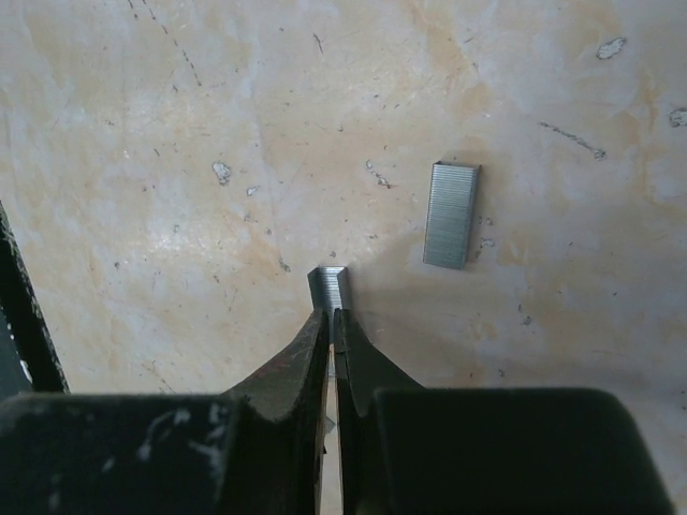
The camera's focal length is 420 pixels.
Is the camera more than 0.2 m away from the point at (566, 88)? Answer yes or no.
No.
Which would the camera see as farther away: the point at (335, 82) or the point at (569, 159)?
point at (335, 82)
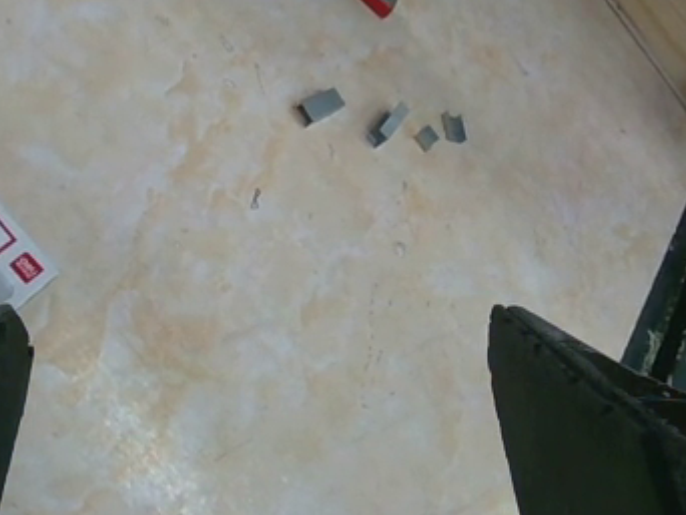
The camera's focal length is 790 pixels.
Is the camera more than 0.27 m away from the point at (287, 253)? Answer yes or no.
Yes.
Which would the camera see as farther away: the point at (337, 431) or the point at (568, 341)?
point at (337, 431)
